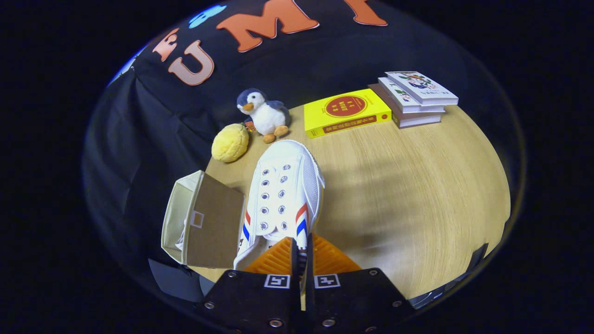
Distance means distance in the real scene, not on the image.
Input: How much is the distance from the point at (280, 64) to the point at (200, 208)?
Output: 66.2cm.
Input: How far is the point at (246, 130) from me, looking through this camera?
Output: 56.3cm.
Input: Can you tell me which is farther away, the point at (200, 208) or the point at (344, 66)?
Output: The point at (344, 66).
